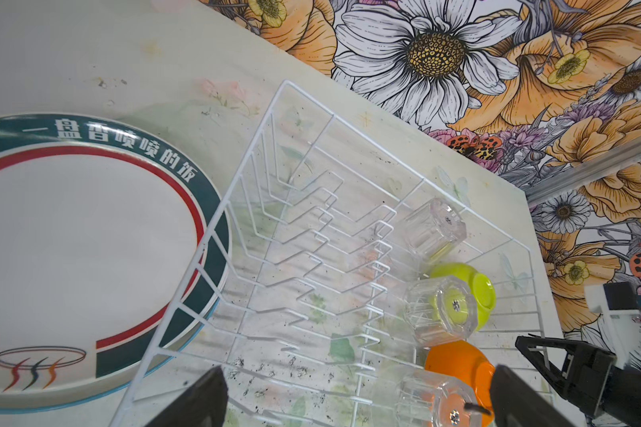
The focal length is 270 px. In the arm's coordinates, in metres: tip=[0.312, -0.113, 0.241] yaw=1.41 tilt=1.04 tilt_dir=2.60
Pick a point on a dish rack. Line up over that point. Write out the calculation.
Dish rack: pixel (299, 333)
Where the gripper would land: (234, 379)
Gap right in the picture ≈ 0.063 m
Gap up in the picture ≈ 0.045 m
Picture right, in the arm's axes = (cos(yaw), sin(yaw)) = (cos(1.41), sin(1.41)) = (0.160, 0.987)
Picture up, in the arm's axes = (-sin(yaw), cos(yaw)) = (-0.987, 0.160)
Move = gap right · picture right + gap up · picture up = 0.063 · (0.160, 0.987) + 0.045 · (-0.987, 0.160) = (-0.034, 0.069) m
New position = tip + move = (0.312, -0.113) + (-0.034, 0.069) = (0.278, -0.044) m
Distance to move = √((-0.034)² + 0.069²) = 0.077 m
Lined up before moving (within 0.02 m)? 0.077 ≥ 0.02, so no
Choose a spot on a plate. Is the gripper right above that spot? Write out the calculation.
Plate: pixel (102, 203)
Where the gripper would land: (234, 379)
Gap right in the picture ≈ -0.139 m
Gap up in the picture ≈ 0.131 m
Picture right, in the arm's axes = (cos(yaw), sin(yaw)) = (cos(1.41), sin(1.41)) = (0.160, 0.987)
Picture up, in the arm's axes = (-sin(yaw), cos(yaw)) = (-0.987, 0.160)
Move = gap right · picture right + gap up · picture up = -0.139 · (0.160, 0.987) + 0.131 · (-0.987, 0.160) = (-0.152, -0.116) m
New position = tip + move = (0.312, -0.113) + (-0.152, -0.116) = (0.160, -0.229) m
Distance to move = √((-0.152)² + (-0.116)²) = 0.191 m
Lined up (within 0.02 m)? 0.191 ≥ 0.02, so no
